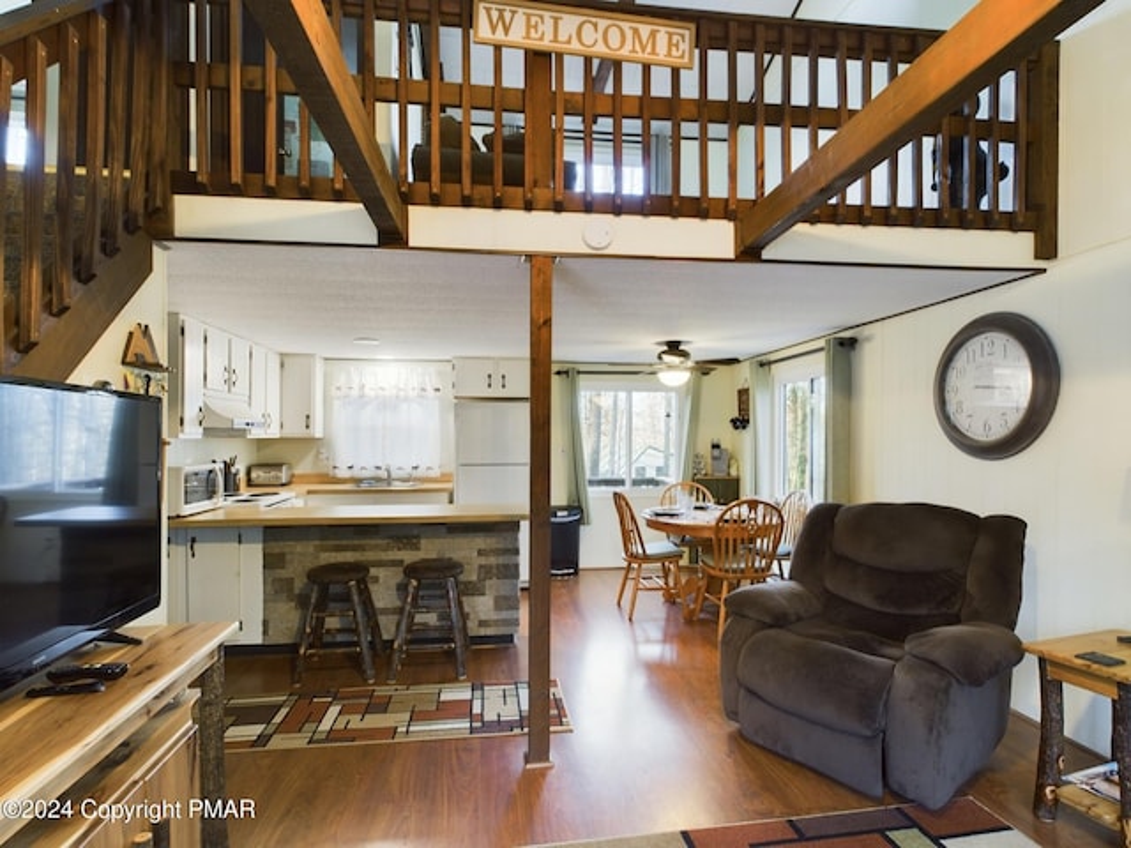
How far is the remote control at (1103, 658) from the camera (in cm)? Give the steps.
Edge pixels: (1076, 653), (1125, 664)
Physical size across the line of sight ≈ 16.6 cm
Apparent size = √((1125 - 1076)² + (664 - 653)²) = 50 px
Focal length ≈ 580 px
Distance = focal length × physical size / apparent size = 580 × 16.6 / 50 = 192.6 cm
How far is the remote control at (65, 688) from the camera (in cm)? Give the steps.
Edge pixels: (26, 692), (105, 685)
Physical size across the line of sight ≈ 16.8 cm
Apparent size = √((105 - 26)² + (692 - 685)²) = 79 px
Distance = focal length × physical size / apparent size = 580 × 16.8 / 79 = 123.3 cm
